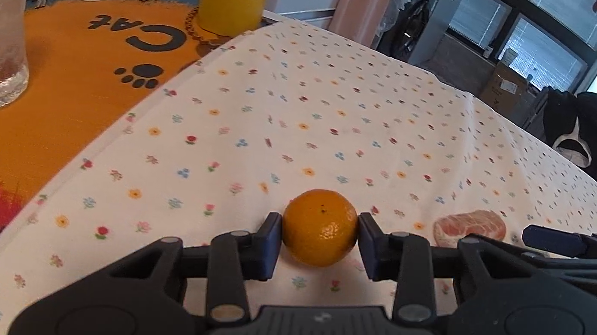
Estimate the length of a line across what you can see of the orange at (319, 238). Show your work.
True span ≈ 3.6 cm
Edge pixels: (319, 189), (319, 266)
Span in the image = 266 - 189 = 77 px
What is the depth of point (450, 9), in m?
2.153
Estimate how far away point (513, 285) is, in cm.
6.1
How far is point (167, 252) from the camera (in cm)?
8.5
